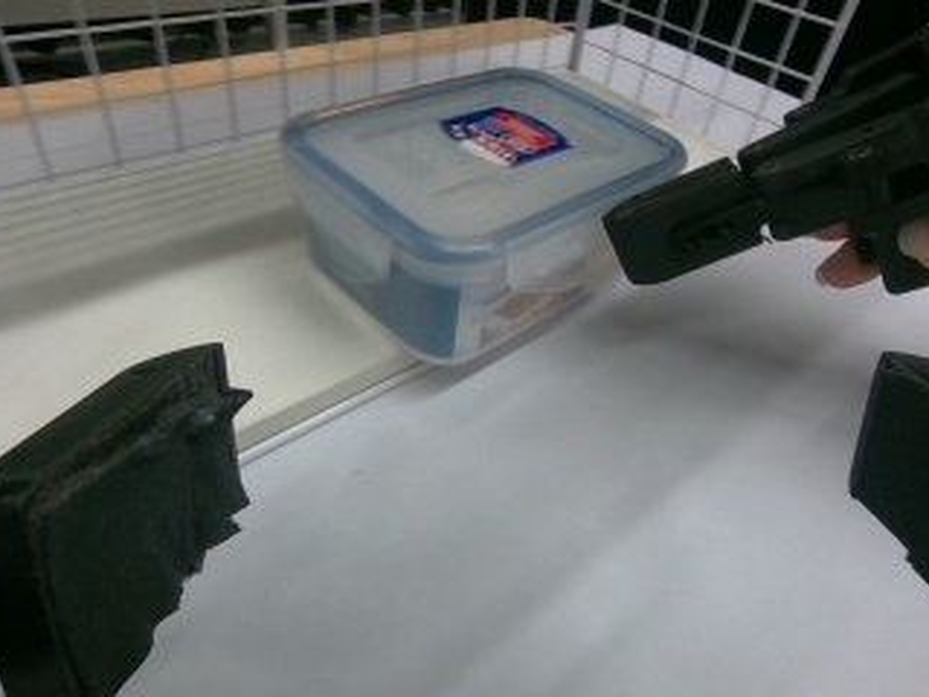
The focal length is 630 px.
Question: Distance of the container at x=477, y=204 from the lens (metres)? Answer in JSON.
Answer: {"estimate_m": 0.185}

